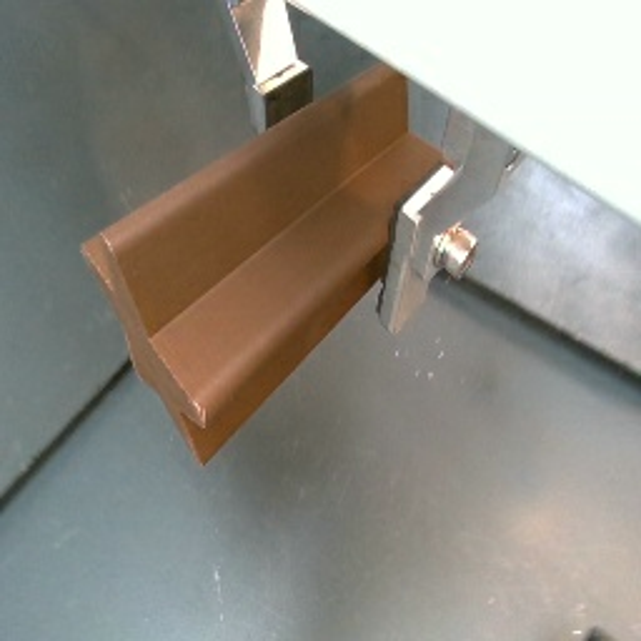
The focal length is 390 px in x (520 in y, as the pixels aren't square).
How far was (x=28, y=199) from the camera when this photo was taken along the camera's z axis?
0.173m

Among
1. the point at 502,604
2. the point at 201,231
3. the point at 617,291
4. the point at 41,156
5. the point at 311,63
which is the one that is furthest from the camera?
the point at 311,63

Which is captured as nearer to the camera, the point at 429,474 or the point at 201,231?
the point at 201,231

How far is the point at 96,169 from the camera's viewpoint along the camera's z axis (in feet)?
0.627

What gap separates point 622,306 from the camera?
0.202 metres

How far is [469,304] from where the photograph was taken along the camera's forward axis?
23.4 cm

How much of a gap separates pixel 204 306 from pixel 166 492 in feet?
0.325

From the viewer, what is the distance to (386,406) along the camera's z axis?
19.8 centimetres

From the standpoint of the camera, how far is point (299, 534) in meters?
0.167

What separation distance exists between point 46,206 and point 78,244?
0.017 metres

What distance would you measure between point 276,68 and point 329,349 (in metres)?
0.108

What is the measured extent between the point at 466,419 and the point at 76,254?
0.199 meters

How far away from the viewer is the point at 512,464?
18.6 cm

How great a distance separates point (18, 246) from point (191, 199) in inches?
4.80

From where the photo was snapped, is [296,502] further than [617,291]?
No

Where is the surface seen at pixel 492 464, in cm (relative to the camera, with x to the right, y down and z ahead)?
(8.5, 5.0, 18.5)

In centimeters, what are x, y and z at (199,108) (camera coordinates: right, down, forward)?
(-6.6, -9.4, 22.7)

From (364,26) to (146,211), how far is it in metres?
0.058

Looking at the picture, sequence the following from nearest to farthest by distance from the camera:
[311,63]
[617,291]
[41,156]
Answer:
[41,156]
[617,291]
[311,63]

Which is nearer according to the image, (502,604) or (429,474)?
(502,604)

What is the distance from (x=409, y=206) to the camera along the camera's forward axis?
0.370 feet

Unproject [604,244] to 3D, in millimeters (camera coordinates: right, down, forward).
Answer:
(154, -31, 205)

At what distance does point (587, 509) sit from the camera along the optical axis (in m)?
0.176
